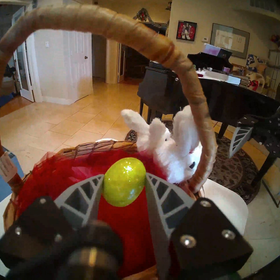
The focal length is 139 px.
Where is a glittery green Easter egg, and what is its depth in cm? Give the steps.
Location: (124, 182)
Opposite edges: (122, 206), (126, 157)
Span in pixels = sqrt((126 - 122)^2 + (206 - 157)^2) = 49 px
Real span: about 4.2 cm
Depth = focal length * real span / span in pixels = 139 * 4.2 / 49 = 11.9 cm
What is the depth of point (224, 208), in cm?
27.4
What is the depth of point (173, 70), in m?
0.083
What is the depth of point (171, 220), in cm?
6.5
